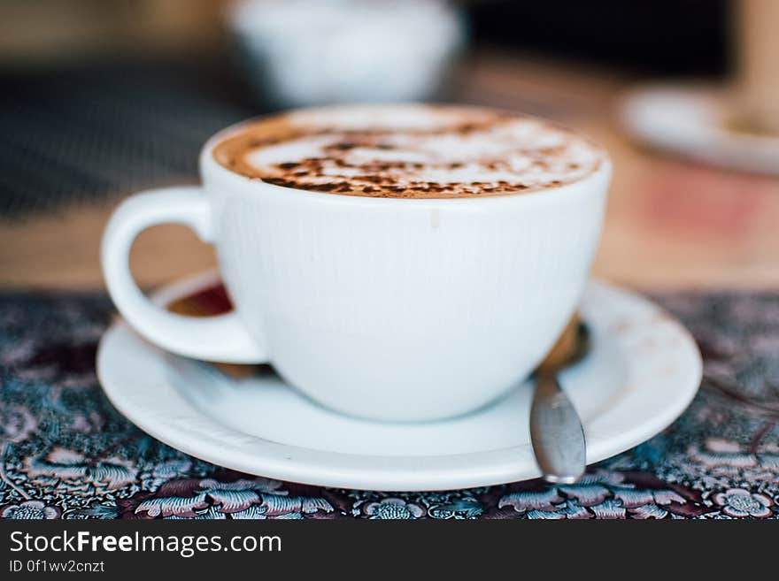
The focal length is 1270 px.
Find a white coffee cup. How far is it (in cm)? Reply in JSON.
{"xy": [371, 285], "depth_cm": 30.1}
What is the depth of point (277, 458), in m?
0.287
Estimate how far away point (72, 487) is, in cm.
30.2
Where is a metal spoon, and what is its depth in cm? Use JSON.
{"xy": [559, 411], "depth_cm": 31.2}
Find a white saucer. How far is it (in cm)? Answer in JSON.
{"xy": [403, 454], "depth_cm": 31.5}
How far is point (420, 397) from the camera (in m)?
0.323
